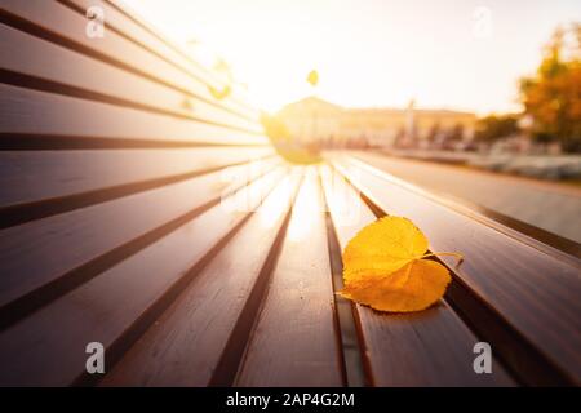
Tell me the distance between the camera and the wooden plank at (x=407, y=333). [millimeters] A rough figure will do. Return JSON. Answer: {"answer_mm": 343}
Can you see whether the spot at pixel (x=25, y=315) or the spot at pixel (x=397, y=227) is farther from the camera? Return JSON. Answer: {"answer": "spot at pixel (x=397, y=227)"}
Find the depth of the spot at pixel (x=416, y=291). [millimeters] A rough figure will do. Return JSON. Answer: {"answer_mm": 386}
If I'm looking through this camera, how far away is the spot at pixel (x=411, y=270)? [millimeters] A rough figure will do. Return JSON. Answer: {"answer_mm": 405}
